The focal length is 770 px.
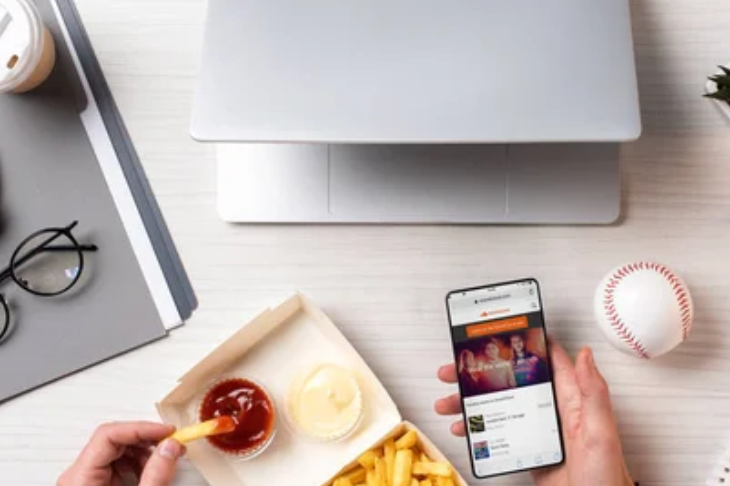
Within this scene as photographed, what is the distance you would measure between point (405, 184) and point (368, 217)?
0.05 meters

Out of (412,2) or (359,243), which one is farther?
(359,243)

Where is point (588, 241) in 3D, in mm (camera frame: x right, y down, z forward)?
(243, -2, 822)

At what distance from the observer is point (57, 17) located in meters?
0.90

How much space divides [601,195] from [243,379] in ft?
1.41

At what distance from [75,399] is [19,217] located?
0.21 m

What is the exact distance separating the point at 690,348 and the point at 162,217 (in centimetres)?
59

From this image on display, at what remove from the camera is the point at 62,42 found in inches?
35.3

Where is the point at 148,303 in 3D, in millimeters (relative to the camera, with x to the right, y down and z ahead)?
(-234, 66, 863)

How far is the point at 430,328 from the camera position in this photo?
84cm

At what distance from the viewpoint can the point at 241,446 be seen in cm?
82

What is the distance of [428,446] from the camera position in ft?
2.57

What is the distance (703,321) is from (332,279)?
40 centimetres

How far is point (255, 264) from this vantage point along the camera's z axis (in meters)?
0.86

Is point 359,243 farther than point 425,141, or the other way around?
point 359,243

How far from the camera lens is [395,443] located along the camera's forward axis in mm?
787

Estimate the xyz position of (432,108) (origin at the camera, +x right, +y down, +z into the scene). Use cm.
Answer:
(6, -12, 68)

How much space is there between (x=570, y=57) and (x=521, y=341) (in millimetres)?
290

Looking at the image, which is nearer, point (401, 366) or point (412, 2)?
point (412, 2)

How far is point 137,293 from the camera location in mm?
864

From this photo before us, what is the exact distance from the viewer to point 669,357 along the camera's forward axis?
0.80 meters
